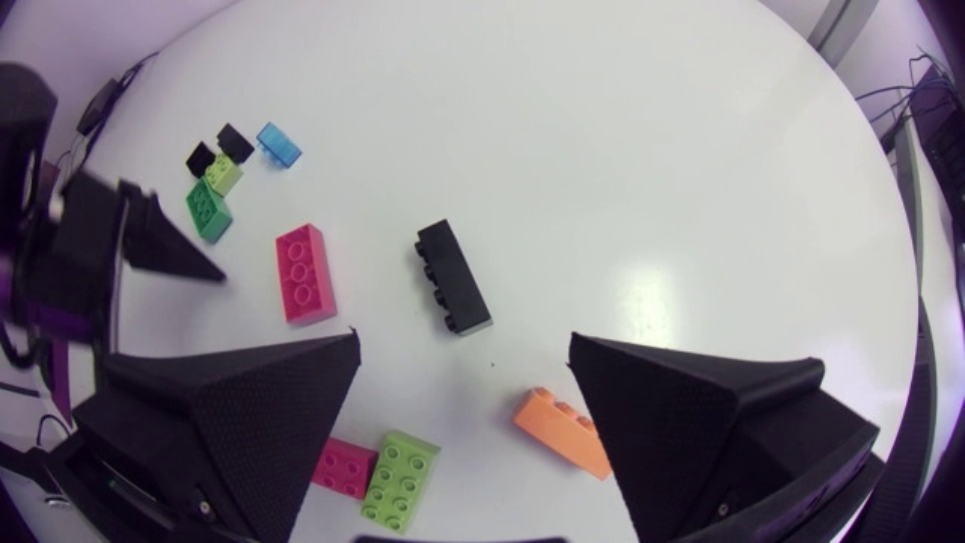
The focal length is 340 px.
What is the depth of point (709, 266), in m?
0.197
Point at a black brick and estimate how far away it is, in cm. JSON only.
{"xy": [453, 275], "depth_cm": 18.7}
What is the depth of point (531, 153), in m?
0.238
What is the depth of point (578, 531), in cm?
15.8
